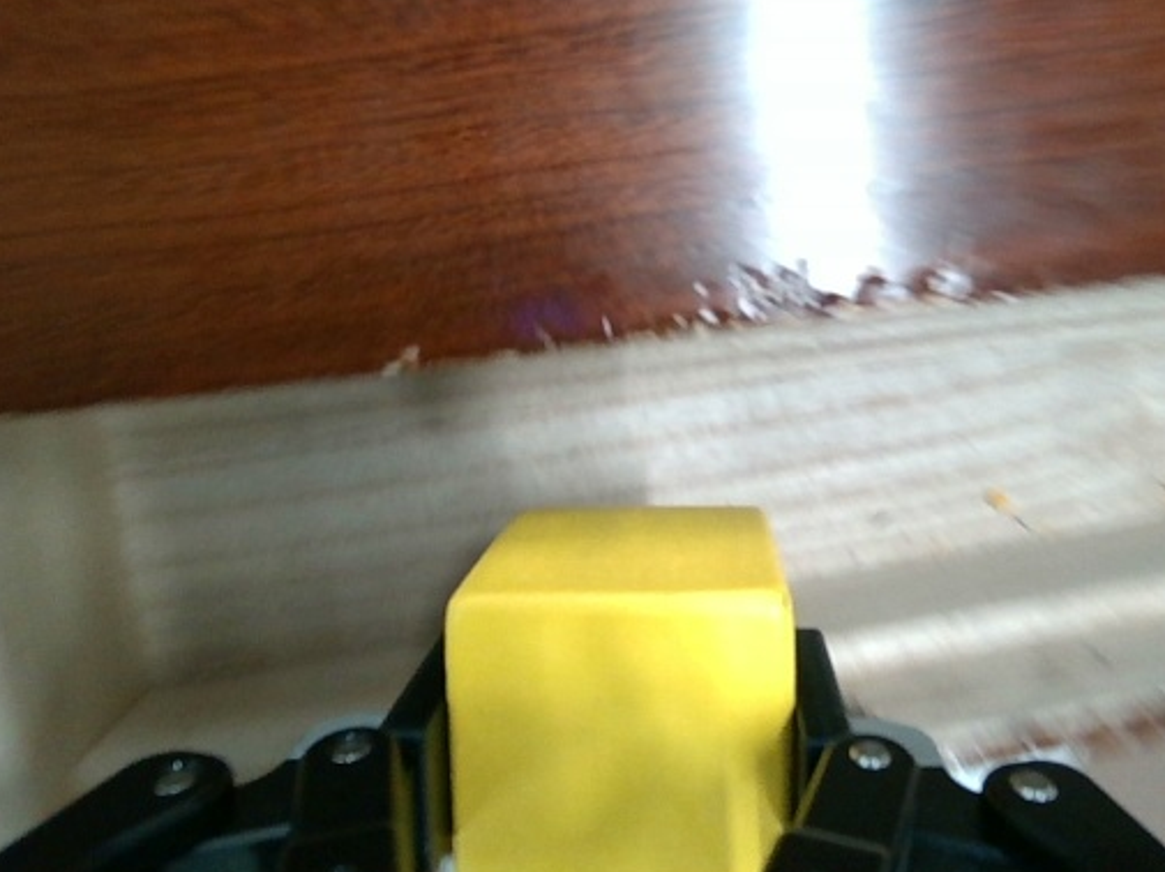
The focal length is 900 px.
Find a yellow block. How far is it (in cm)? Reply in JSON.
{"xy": [617, 637], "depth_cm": 13.0}
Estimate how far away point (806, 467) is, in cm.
23.9
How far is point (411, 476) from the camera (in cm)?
22.5
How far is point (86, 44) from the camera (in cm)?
13.3
